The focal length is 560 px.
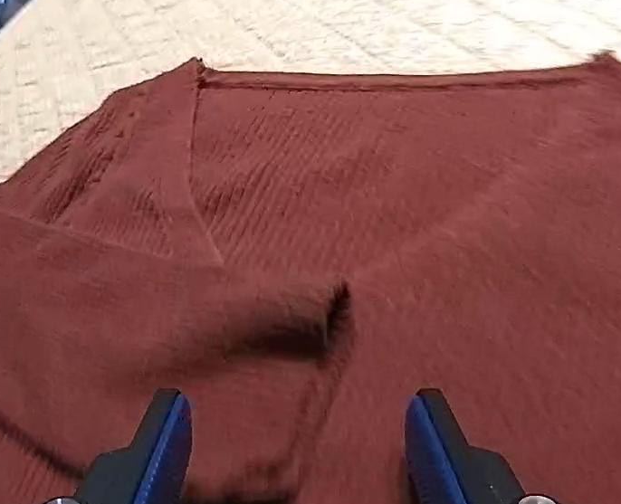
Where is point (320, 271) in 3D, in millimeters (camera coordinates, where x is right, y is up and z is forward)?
(3, -6, 165)

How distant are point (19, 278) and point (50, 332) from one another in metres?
0.040

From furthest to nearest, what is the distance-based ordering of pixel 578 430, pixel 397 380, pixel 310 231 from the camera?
pixel 310 231 → pixel 397 380 → pixel 578 430

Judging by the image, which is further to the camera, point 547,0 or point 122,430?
point 547,0

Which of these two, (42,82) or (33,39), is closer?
(42,82)

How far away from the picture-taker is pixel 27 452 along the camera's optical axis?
0.521 ft

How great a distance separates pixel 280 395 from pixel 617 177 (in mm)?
116

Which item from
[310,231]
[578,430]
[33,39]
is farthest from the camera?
[33,39]

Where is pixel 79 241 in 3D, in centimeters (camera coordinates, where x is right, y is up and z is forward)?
(-9.2, 0.4, 20.5)

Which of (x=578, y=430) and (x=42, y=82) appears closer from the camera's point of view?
(x=578, y=430)

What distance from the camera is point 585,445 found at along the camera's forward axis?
0.359ft

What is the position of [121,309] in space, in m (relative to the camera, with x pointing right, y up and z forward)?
(-0.063, -0.019, 0.175)

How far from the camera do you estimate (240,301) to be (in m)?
0.157

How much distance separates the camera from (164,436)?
0.317ft

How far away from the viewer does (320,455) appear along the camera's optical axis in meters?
0.131

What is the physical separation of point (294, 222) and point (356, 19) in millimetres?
130

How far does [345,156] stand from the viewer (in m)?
0.191

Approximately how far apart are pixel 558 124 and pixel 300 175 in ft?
0.299

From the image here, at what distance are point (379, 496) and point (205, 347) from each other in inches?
2.56

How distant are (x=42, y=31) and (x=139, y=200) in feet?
1.035

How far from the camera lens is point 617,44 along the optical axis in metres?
0.188

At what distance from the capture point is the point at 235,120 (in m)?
0.225

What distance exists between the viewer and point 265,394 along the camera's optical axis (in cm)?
14.3
